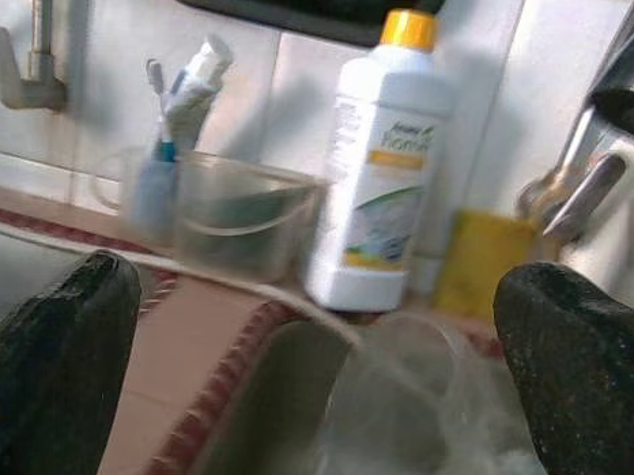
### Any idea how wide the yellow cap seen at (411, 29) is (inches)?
Looks like 1.4 inches.

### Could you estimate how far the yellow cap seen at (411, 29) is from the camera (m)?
About 0.389 meters.

